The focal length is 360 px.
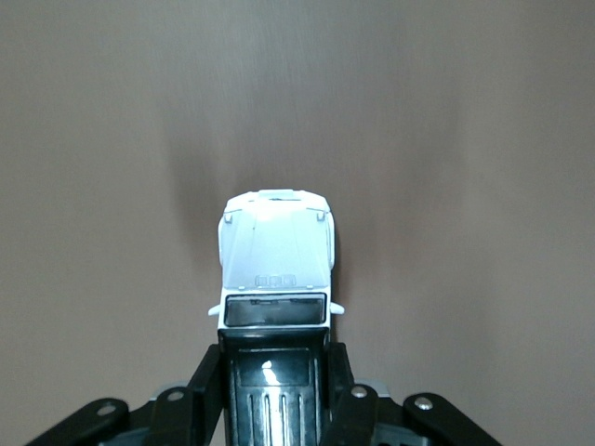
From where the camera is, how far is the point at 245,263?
147 mm

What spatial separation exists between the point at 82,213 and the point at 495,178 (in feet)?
0.667

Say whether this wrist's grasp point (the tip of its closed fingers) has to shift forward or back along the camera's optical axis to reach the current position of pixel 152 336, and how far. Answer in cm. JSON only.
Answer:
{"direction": "forward", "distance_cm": 2.3}

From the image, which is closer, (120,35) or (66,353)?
(120,35)

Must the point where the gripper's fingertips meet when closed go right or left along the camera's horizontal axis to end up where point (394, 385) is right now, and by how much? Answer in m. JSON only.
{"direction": "right", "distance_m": 0.060}

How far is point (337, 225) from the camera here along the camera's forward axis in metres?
0.177

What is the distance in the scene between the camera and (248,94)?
0.552 ft

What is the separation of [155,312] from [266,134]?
0.107 meters

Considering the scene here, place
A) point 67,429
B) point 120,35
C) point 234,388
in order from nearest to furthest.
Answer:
1. point 67,429
2. point 234,388
3. point 120,35

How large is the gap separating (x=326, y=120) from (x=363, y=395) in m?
0.118

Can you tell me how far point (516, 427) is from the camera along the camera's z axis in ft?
0.627

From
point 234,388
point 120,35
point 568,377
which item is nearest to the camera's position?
point 234,388

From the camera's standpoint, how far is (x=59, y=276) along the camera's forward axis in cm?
18.4

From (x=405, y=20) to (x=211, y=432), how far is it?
191 millimetres

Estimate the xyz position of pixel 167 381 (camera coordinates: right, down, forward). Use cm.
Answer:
(-7.1, 8.3, 19.1)

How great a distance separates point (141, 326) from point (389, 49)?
18.3cm

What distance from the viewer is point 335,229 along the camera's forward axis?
0.582ft

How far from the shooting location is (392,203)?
0.175 meters

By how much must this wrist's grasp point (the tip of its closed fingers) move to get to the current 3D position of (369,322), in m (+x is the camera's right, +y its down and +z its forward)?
(0.046, -0.013, 0.020)

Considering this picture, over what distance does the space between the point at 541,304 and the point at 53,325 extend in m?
0.252

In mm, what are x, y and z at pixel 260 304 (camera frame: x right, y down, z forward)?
(-16, 30, 142)

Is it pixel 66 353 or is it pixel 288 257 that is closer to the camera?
pixel 288 257

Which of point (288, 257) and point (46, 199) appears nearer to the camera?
point (288, 257)

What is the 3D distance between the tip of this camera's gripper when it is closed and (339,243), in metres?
0.063

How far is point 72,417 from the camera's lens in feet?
0.344

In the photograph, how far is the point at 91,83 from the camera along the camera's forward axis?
0.169 m

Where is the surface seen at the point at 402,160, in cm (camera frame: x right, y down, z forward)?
(4.9, -3.2, 17.2)
